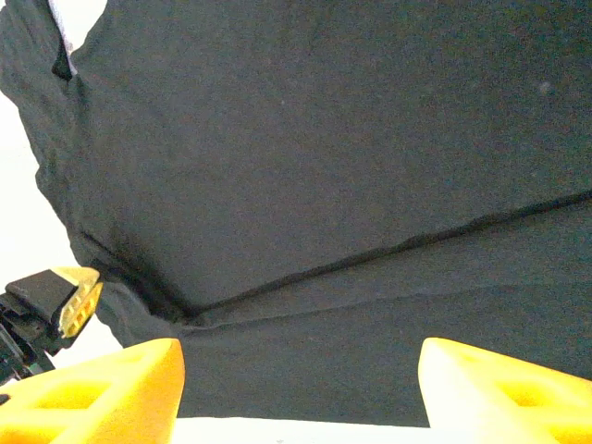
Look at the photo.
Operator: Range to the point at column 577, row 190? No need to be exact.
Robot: 14 cm
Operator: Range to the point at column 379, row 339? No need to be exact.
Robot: 23 cm
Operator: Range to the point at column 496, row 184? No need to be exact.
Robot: 16 cm
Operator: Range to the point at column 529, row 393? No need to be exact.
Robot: 7 cm
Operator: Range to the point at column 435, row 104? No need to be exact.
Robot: 17 cm
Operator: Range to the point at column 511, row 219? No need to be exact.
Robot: 16 cm
